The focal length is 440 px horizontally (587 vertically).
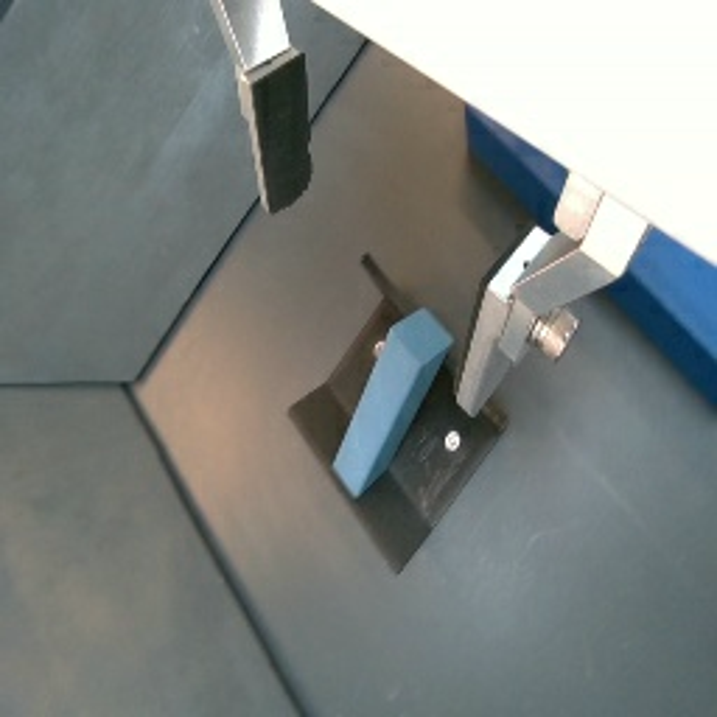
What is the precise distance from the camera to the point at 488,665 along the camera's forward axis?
30.1 cm

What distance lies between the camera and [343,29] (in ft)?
1.248

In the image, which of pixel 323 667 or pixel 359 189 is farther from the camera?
pixel 359 189

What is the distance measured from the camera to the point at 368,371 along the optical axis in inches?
13.63

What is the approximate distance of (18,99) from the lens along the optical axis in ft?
1.106

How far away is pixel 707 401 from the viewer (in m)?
0.280

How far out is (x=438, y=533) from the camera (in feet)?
1.056

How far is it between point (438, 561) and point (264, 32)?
10.94 inches

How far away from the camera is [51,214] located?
364mm

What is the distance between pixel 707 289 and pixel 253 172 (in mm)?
340

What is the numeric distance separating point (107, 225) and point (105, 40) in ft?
0.357

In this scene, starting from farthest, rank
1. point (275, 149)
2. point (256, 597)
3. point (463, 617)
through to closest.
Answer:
point (256, 597), point (463, 617), point (275, 149)

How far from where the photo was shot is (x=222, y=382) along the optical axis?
39.4cm

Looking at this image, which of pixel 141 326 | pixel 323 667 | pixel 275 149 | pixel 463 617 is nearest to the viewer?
pixel 275 149

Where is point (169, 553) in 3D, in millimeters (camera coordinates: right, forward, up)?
(-149, 359, -121)

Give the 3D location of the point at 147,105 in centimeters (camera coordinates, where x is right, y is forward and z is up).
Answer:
(-16.9, 36.0, 15.8)

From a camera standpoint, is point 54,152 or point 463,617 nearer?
point 463,617

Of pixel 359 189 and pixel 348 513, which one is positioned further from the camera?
pixel 359 189

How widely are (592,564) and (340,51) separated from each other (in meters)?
0.364

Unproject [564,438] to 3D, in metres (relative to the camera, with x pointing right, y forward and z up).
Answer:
(0.150, 0.304, -0.042)

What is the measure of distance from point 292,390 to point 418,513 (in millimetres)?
129

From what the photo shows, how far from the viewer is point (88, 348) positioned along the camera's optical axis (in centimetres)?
40.0

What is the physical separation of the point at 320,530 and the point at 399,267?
0.562 feet
